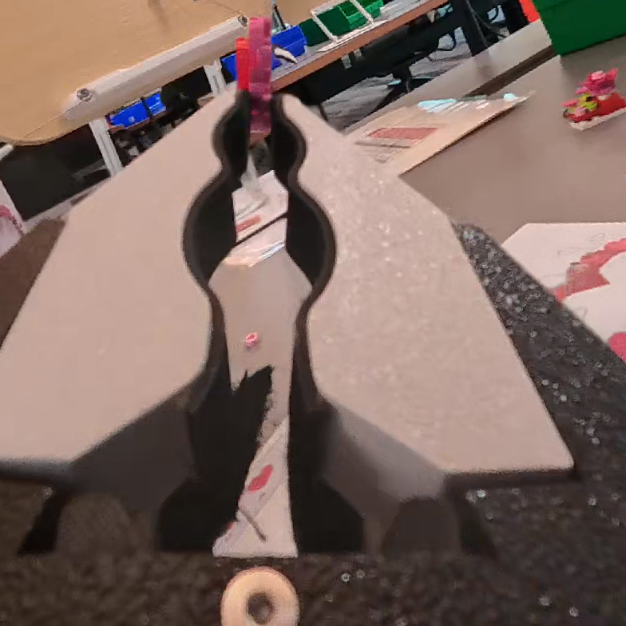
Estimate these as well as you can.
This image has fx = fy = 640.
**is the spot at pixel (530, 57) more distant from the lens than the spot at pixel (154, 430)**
yes

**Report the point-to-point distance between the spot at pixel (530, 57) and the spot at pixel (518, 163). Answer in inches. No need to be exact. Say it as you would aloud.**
twelve inches

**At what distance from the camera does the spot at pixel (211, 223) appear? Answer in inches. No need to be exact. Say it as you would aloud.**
four inches

